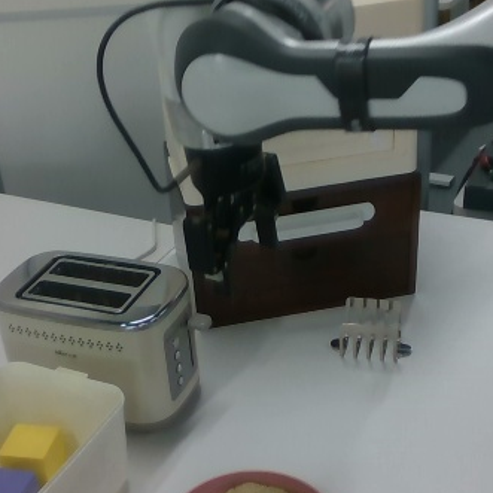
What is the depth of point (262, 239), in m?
0.989
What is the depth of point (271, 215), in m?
0.966
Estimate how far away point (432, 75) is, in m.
0.612
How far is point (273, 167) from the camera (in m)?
0.937
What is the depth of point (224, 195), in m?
0.875
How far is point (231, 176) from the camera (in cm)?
85.3
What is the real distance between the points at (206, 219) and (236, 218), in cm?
4.2
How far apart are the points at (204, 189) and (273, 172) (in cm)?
10.2
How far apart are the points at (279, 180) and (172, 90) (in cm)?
18.9
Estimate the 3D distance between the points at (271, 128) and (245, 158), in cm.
16.2
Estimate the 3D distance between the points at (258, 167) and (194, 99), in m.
0.191
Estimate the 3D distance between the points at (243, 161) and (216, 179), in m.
0.030
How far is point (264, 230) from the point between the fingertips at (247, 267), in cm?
4.7
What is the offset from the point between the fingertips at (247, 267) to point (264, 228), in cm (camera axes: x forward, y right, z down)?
1.5, 1.8, -4.2
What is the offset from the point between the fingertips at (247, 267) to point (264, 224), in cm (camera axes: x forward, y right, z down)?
1.0, 1.8, -4.7
